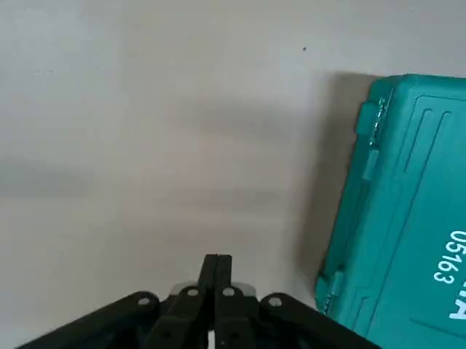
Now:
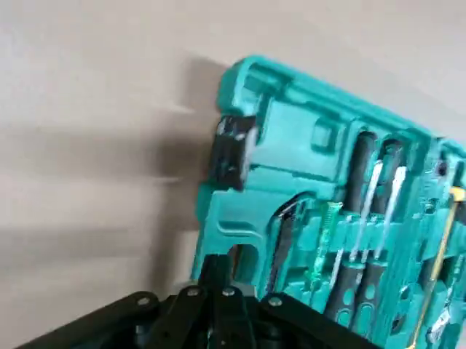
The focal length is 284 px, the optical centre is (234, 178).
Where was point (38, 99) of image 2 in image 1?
[48, 50]
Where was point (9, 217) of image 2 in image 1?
[40, 124]
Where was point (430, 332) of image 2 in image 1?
hidden
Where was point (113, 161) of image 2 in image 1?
[99, 91]
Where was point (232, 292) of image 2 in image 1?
on the gripper
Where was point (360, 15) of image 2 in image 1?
out of view
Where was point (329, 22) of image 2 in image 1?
out of view
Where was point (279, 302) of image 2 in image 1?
on the gripper
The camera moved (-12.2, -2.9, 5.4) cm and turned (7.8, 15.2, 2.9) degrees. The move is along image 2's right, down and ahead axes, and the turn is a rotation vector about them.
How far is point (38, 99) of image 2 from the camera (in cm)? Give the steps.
Same point in image 1: (48, 50)
Lens distortion: small
With the camera's turn undone = (48, 50) rotated by (-7.8, -15.2, -2.9) degrees = (-77, 82)
Parallax in x = -77 − 38 = -115 px
Pixels from centre = -77 − 234 = -311 px
Depth = (focal length × move right − pixels from centre × move ahead) ÷ parallax = (284 × (-12.2) − (-311) × 5.4) ÷ (-115) = (-3464.8 − (-1679.4)) ÷ (-115) = -1785.4 ÷ (-115) = 15.5 cm
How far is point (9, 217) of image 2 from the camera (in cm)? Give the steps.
Same point in image 1: (40, 124)
Lens distortion: small
With the camera's turn undone = (40, 124) rotated by (-7.8, -15.2, -2.9) degrees = (-96, 169)
Parallax in x = -96 − 9 = -105 px
Pixels from centre = -96 − 234 = -330 px
Depth = (focal length × move right − pixels from centre × move ahead) ÷ parallax = (284 × (-12.2) − (-330) × 5.4) ÷ (-105) = (-3464.8 − (-1782)) ÷ (-105) = -1682.8 ÷ (-105) = 16.0 cm
